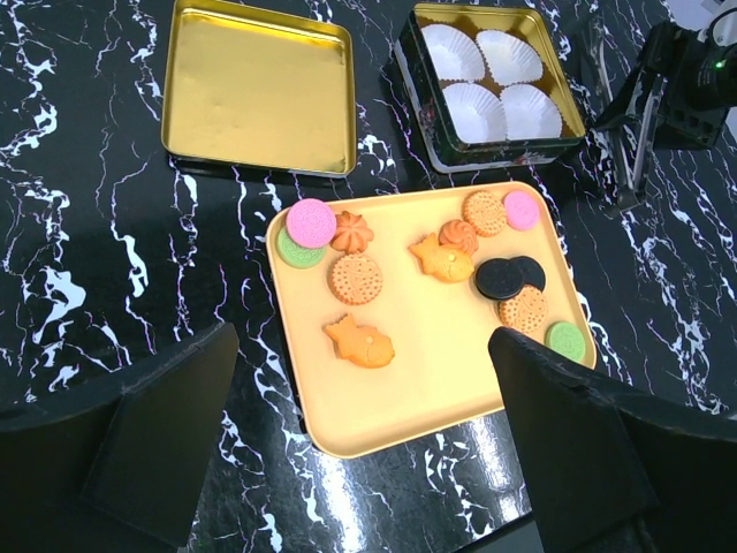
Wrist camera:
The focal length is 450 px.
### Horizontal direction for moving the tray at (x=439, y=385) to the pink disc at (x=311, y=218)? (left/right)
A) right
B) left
B)

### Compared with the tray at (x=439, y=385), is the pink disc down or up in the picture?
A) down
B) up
B)

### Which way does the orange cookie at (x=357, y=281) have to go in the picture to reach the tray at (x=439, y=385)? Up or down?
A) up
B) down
B)

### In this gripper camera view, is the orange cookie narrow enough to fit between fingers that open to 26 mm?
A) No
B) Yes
A)

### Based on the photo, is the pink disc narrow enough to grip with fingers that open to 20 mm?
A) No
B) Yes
A)

